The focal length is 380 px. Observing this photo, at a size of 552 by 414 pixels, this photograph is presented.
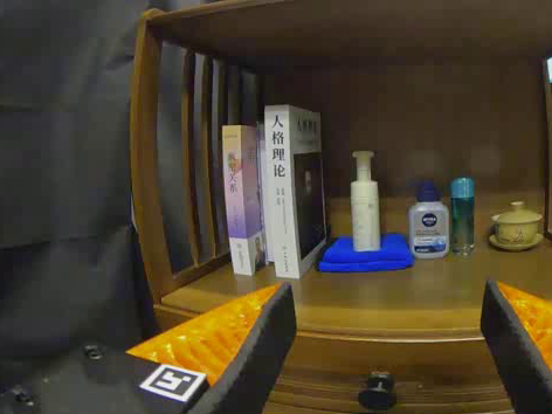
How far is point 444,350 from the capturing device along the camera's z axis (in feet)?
1.037

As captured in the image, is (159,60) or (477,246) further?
(477,246)

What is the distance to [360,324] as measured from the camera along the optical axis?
37.2cm

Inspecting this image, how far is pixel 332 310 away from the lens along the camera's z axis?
0.414 metres

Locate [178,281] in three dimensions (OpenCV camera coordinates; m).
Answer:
(-0.132, 0.113, 0.487)

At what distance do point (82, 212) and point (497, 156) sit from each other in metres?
0.930

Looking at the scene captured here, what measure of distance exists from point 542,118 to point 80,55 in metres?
1.093

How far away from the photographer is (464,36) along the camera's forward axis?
41.1 cm

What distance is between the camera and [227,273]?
55.1cm

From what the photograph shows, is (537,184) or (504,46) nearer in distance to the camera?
(504,46)

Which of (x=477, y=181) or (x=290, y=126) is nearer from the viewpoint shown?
(x=290, y=126)

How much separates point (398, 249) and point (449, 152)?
0.736 ft

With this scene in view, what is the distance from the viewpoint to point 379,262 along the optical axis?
515mm

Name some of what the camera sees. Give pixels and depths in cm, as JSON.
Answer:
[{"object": "narrow teal bottle", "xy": [463, 214], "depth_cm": 52.0}, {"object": "countertop", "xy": [412, 298], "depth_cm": 41.4}, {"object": "saucer", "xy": [516, 247], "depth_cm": 49.2}, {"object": "folded blue cloth", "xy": [354, 261], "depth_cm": 52.5}, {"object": "dark-stained wooden cabinet", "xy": [393, 216], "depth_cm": 65.2}]

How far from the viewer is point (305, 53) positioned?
535 millimetres

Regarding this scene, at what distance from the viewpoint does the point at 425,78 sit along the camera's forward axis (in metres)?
0.588

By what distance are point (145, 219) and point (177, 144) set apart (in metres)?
0.587

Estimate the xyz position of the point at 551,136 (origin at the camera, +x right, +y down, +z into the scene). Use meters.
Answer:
(0.440, -0.119, 0.493)
